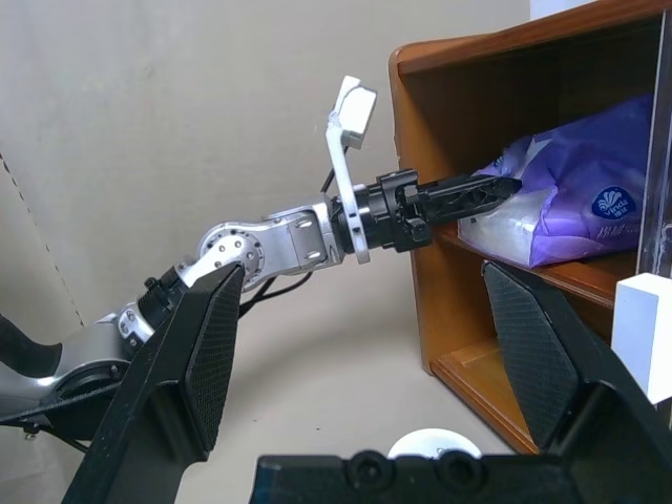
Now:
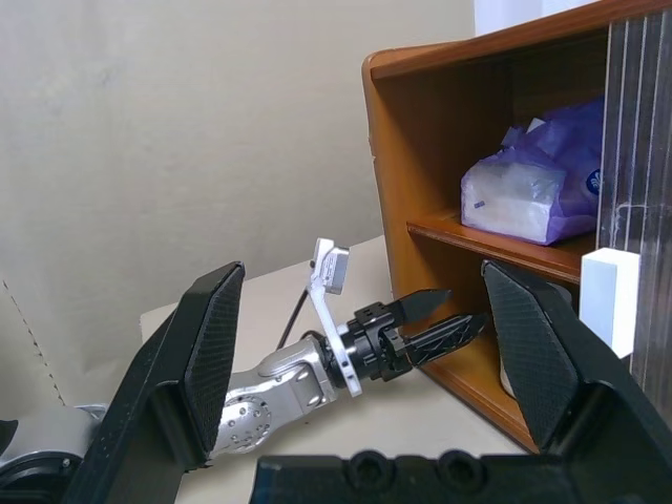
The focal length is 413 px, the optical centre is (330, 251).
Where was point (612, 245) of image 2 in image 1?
[656, 270]
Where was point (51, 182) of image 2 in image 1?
[98, 171]
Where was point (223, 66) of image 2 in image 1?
[263, 59]
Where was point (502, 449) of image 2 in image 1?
hidden
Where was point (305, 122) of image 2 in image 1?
hidden
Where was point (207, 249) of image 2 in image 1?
hidden
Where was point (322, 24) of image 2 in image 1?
[366, 15]
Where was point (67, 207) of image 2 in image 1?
[112, 196]
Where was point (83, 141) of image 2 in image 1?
[128, 132]
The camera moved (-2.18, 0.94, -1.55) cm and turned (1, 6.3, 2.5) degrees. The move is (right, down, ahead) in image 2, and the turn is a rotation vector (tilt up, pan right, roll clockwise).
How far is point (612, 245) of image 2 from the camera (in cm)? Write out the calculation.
In image 1: (656, 270)
Lens distortion: small
Without the rotation = (656, 270) rotated by (-1, -6.3, -2.5) degrees = (589, 263)
Shift in x = 589 - 612 = -23 px
Pixels from centre = 589 - 330 = 259 px
Depth = (focal length × move right - pixels from centre × move ahead) / shift = (413 × (-2.18) - 259 × (-1.55)) / (-23) = (-900.34 - (-401.45)) / (-23) = -498.89 / (-23) = 21.7 cm
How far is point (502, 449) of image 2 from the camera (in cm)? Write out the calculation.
In image 1: hidden, so can't triangulate
Estimated depth ≈ 32.5 cm
